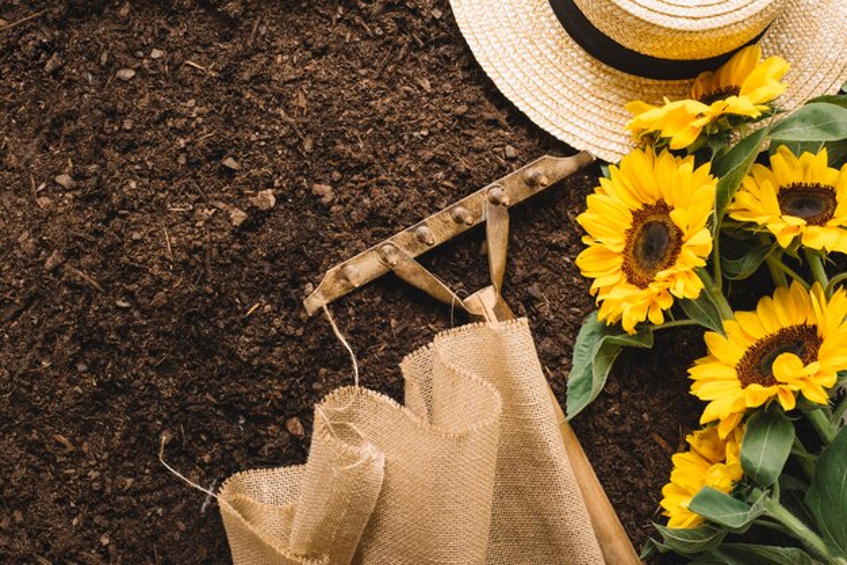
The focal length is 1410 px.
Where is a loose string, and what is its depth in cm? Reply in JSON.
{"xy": [342, 342], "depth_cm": 122.8}
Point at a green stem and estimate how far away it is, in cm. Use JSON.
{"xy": [717, 256], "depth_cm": 118.5}
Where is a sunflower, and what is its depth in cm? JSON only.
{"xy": [647, 236], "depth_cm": 117.3}
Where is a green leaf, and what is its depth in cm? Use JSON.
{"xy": [597, 359], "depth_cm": 123.3}
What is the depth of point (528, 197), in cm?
127.3
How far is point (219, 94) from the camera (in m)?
1.26
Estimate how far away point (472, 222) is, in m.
1.26
